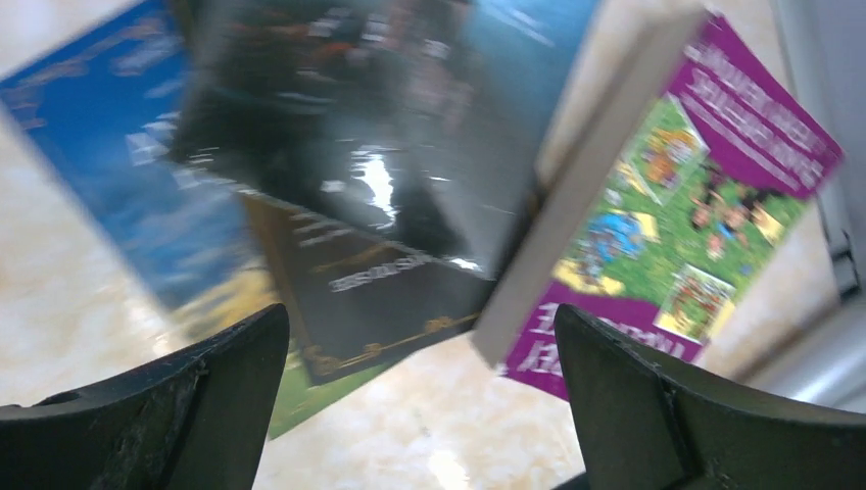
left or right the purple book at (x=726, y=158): right
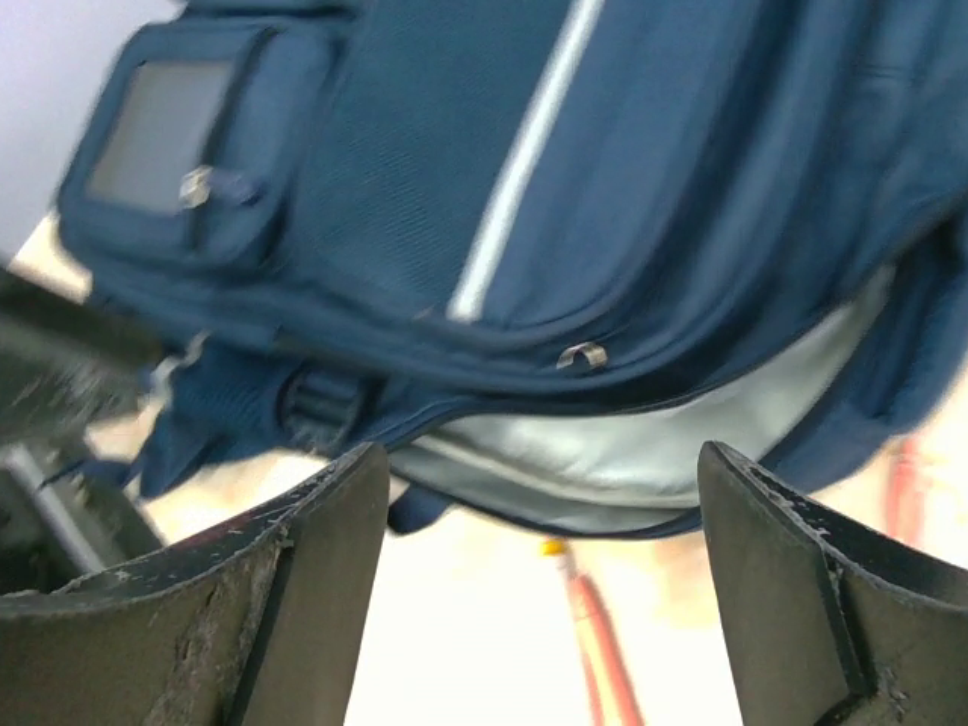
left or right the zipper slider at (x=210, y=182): left
